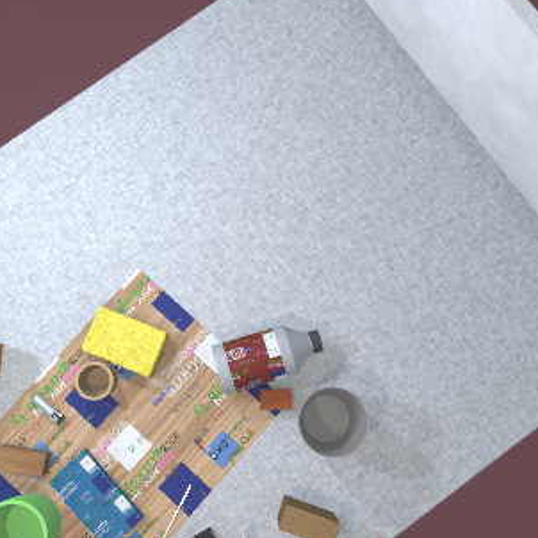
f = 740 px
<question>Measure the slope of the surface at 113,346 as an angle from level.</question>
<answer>0 deg</answer>
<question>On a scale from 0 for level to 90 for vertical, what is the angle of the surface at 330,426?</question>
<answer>0 deg</answer>
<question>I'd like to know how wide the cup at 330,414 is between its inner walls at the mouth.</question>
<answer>8.4 cm</answer>
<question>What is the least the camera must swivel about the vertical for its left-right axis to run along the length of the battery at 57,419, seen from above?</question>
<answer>40 deg</answer>
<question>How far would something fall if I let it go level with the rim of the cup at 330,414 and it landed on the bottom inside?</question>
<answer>8.6 cm</answer>
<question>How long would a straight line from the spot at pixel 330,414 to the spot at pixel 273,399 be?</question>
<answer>8.1 cm</answer>
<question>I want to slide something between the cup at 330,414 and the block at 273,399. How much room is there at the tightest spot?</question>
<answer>1.2 cm</answer>
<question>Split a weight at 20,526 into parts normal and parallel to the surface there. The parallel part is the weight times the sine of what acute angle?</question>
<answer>0 deg</answer>
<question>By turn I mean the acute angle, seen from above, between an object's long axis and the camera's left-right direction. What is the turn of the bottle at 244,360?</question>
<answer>17 deg</answer>
